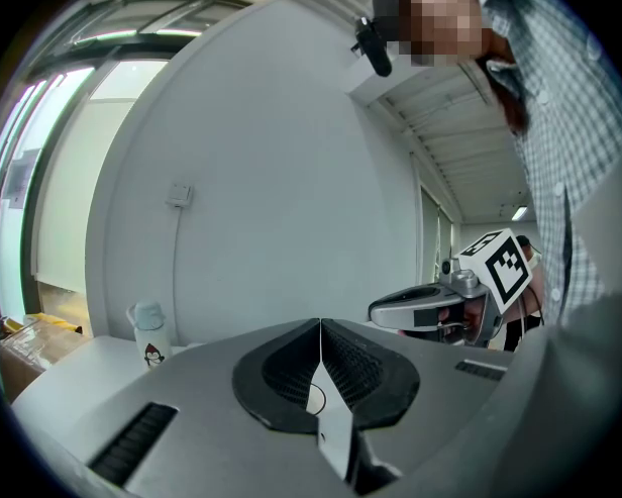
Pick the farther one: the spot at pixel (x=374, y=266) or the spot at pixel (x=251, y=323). the spot at pixel (x=374, y=266)
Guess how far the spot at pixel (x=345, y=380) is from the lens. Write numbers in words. three inches
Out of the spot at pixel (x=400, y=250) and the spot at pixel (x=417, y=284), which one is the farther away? the spot at pixel (x=417, y=284)
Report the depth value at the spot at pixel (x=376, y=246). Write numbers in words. forty inches
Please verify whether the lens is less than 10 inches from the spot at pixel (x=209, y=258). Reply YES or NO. NO
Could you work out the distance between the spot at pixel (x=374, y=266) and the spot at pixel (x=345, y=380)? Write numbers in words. forty inches
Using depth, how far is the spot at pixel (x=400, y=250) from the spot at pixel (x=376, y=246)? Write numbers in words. sixteen inches
